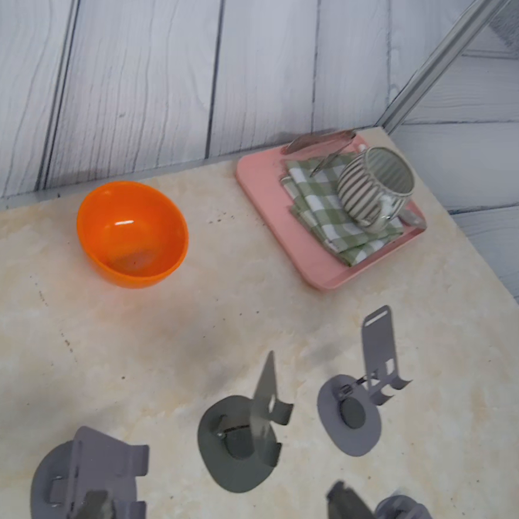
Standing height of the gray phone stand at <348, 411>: 9.7cm
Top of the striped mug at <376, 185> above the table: 8.6cm
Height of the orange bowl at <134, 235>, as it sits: 5.4cm
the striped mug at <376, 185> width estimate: 11.0cm
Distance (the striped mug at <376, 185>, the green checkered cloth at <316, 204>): 8.3cm
